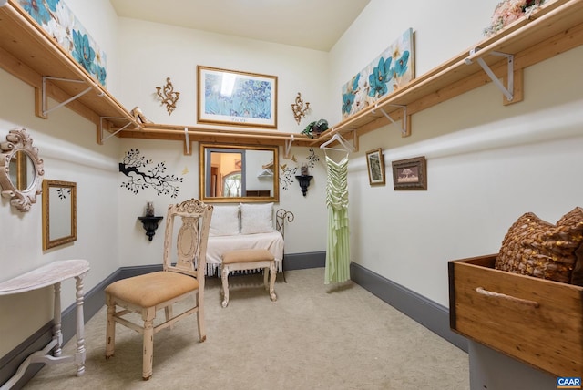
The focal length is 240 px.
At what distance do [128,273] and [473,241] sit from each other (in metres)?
3.78

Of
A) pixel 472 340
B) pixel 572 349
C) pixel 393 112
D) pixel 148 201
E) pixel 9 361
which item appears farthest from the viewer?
pixel 148 201

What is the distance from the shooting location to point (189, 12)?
10.1 ft

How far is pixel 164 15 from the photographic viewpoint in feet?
10.4

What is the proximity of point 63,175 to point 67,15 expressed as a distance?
1.39m

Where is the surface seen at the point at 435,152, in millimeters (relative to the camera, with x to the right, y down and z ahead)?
(1224, -359, 2055)

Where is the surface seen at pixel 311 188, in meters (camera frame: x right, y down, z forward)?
(0.32, -0.11, 3.92)

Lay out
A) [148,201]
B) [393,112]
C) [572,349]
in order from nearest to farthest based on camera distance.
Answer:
[572,349] → [393,112] → [148,201]

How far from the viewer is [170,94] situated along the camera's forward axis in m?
3.33

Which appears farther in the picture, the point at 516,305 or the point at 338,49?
the point at 338,49

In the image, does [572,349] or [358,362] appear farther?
[358,362]

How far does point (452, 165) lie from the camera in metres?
1.92

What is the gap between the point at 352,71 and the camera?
10.9ft

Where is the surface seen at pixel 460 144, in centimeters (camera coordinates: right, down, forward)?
(129, -39, 185)

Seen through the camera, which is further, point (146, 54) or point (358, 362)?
point (146, 54)

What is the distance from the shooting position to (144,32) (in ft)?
10.7

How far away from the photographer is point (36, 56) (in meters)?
1.48

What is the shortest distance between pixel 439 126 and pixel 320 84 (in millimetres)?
2457

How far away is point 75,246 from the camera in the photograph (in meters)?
2.12

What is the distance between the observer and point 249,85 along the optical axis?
364 cm

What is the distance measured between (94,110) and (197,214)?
1598 millimetres

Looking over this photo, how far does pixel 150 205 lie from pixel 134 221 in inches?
12.1

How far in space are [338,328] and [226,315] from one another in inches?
42.4
